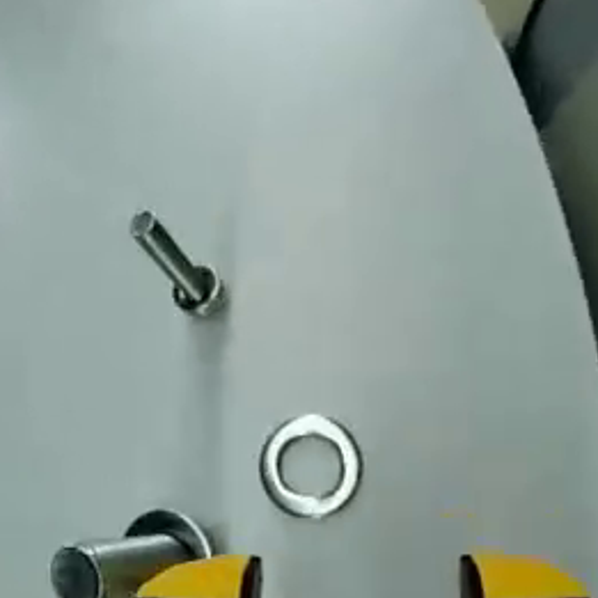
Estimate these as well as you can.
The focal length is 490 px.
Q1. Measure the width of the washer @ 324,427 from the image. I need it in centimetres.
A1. approx. 3.6 centimetres

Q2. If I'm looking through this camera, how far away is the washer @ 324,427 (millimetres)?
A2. approx. 172 millimetres

